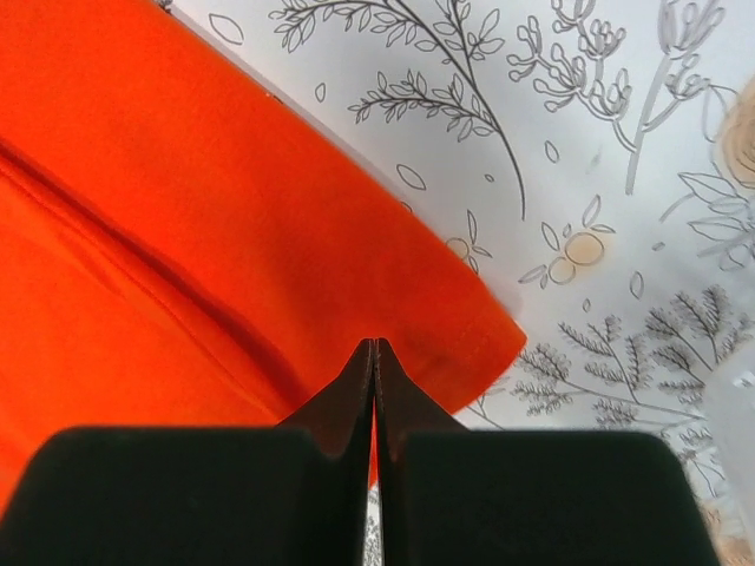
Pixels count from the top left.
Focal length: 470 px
Work out how far the gripper fingertips are from the fabric at x=201, y=260. [millimeters]
about 65 mm
